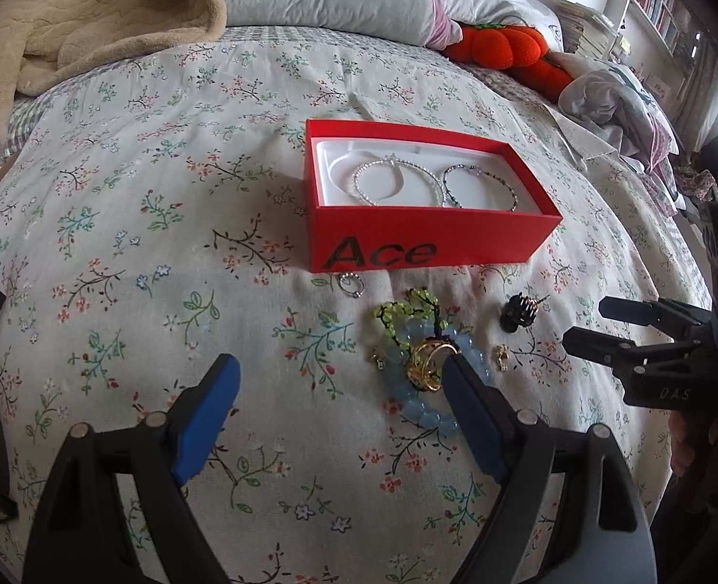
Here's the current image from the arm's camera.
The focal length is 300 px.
The z-distance from the camera to the floral bedcover located at (136, 267) is 5.7 inches.
From the viewpoint, the red box located at (429, 247) is farther than the point at (277, 469) by approximately 2.5 inches.
Between the point at (273, 203) and the point at (272, 80), the one more in the foreground is the point at (273, 203).
The point at (87, 299) appears at a camera distance of 4.9 inches.
For the point at (184, 203) versus the point at (212, 102), the deeper object is the point at (212, 102).
The Euclidean distance from the floral bedcover located at (136, 267) to the red box located at (429, 247) measures 7.3 inches.
